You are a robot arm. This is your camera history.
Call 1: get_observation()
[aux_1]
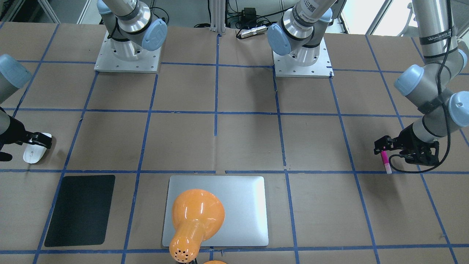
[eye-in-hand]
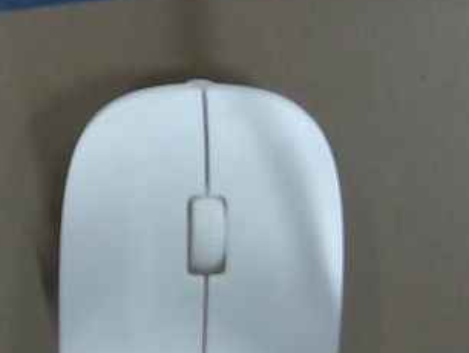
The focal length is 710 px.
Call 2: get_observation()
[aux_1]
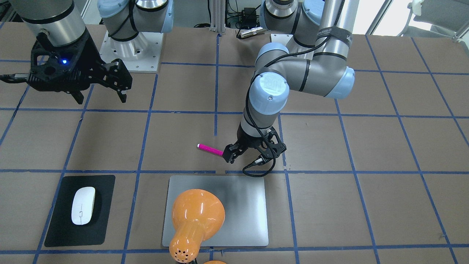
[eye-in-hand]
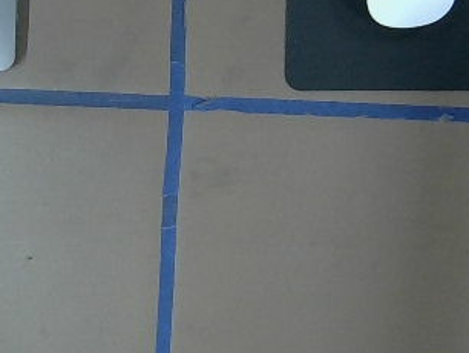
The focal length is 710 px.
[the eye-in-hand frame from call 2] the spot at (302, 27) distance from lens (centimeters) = 46.8
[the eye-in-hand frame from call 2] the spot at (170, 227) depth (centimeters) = 48.2
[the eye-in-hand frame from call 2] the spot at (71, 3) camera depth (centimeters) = 44.7
